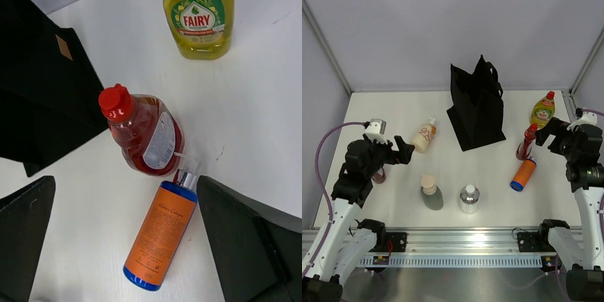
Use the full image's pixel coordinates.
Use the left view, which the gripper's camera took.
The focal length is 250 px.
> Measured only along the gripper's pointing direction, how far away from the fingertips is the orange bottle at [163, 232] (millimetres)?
44 mm
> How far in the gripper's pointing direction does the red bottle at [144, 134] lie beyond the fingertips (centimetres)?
9.6 cm
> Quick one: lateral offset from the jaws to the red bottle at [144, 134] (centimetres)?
2.0 cm to the right
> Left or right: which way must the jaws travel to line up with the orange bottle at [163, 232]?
right
